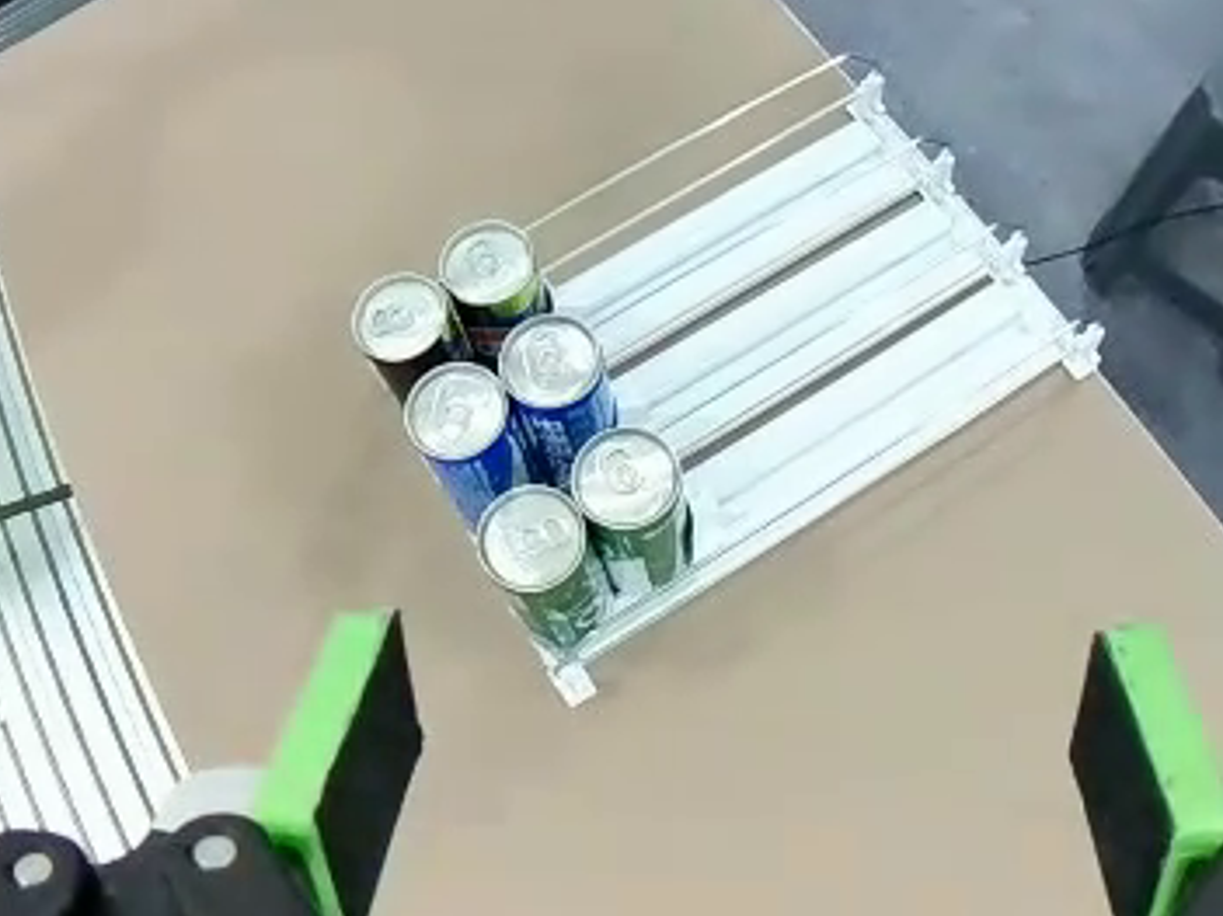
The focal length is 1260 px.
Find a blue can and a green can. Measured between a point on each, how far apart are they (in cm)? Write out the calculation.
Blue can: pixel (555, 356), depth ≈ 61.7 cm
Green can: pixel (625, 485), depth ≈ 58.6 cm
Offset across the image ≈ 7.0 cm
Depth offset = 61.7 - 58.6 = 3.1 cm
Straight-line distance = sqrt(offset across the image^2 + depth offset^2) = sqrt(7.0^2 + 3.1^2) = 7.7 cm
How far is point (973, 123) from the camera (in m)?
1.911
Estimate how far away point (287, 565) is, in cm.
71.2
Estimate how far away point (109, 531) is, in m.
0.721
